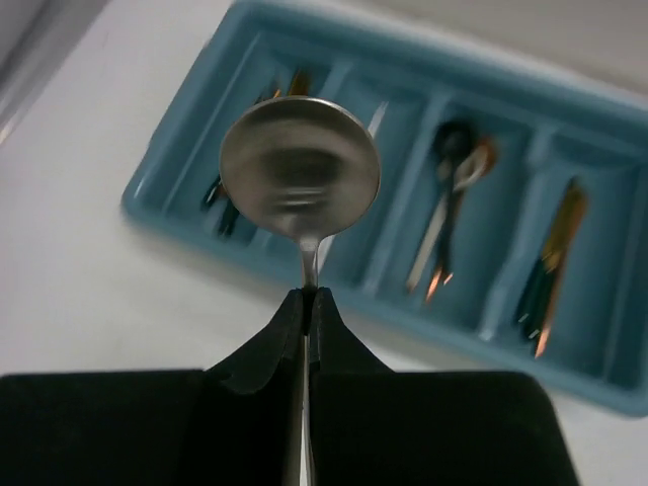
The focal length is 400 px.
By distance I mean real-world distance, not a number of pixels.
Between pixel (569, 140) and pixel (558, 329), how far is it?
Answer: approx. 21.1 centimetres
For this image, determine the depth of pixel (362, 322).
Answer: approx. 42.9 centimetres
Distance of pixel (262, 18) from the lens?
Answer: approx. 45.7 centimetres
